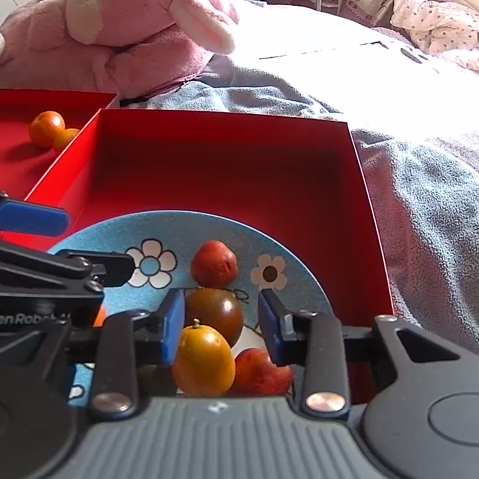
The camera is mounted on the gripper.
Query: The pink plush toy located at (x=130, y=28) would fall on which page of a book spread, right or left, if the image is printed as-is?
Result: left
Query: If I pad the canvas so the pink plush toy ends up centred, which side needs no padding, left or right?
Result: right
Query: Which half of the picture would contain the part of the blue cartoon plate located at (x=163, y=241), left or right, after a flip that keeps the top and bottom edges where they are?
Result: right
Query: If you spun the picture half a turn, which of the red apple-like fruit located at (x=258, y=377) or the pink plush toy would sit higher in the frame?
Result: the red apple-like fruit
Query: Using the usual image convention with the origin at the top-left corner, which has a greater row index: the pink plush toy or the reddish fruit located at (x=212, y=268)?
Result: the reddish fruit
